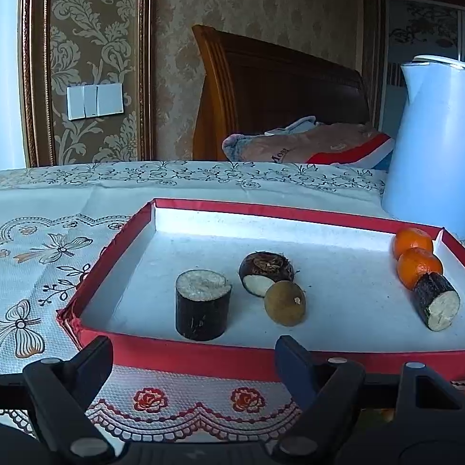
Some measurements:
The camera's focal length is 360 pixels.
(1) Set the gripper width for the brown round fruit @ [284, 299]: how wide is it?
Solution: 2.8cm
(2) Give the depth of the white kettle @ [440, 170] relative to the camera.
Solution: 36.3cm
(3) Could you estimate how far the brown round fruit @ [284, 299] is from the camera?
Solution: 22.8cm
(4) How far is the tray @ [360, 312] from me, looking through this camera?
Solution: 24.8cm
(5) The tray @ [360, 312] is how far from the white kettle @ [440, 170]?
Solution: 26.5cm
